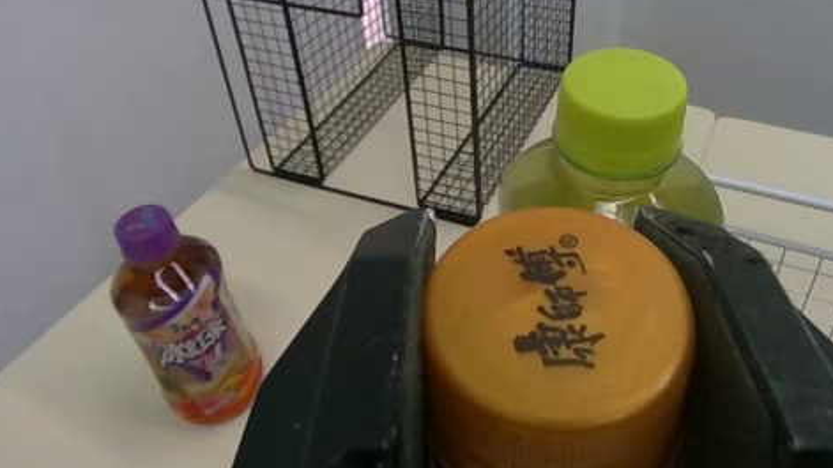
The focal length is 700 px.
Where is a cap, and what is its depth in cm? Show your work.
Position in the image: (621, 105)
Edge pixels: (557, 104), (684, 121)
Apparent span = √((684 − 557)² + (121 − 104)²) = 128 px
True span ≈ 2.7 cm
Depth = focal length × true span ÷ apparent span = 700 × 2.7 ÷ 128 = 14.8 cm
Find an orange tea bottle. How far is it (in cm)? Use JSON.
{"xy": [174, 302], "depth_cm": 38.0}
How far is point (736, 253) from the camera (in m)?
0.079
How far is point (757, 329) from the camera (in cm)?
6.6
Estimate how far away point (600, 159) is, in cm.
14.9
